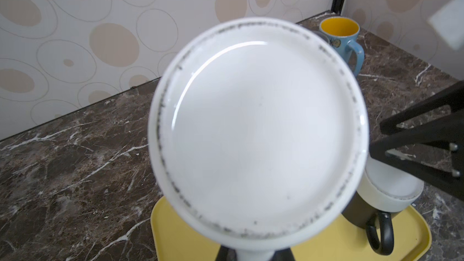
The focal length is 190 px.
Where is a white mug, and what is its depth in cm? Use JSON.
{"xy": [257, 129], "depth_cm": 6.5}
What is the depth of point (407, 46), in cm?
58.8
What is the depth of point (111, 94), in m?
0.545
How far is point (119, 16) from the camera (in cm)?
44.9
